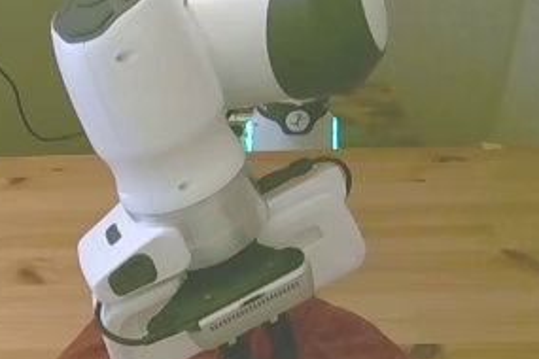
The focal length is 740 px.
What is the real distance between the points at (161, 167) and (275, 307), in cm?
16.4
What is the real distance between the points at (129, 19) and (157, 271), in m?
0.16
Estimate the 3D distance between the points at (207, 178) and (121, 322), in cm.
12.2
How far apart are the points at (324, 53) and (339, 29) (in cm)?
1.7
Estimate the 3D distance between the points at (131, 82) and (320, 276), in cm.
21.5
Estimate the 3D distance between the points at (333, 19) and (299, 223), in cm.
14.4
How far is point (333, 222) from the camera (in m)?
0.52
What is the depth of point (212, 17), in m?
0.47
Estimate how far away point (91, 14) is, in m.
0.41
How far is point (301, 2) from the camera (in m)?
0.43
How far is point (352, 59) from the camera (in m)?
0.45
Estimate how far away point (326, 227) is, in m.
0.52
